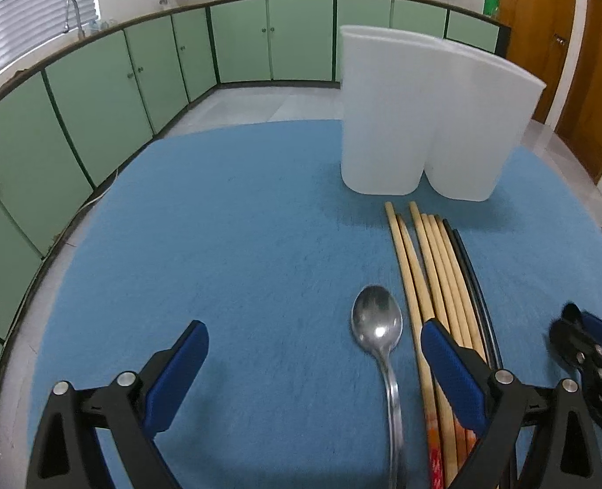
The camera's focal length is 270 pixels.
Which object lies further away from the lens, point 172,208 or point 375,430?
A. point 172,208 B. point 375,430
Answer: A.
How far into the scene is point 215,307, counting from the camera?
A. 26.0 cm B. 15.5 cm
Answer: B.
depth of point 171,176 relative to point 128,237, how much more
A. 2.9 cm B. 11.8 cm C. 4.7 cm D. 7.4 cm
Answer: C.
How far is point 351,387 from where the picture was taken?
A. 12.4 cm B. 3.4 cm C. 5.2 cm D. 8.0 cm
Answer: A.
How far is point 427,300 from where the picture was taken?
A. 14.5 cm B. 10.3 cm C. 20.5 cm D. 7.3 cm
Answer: A.
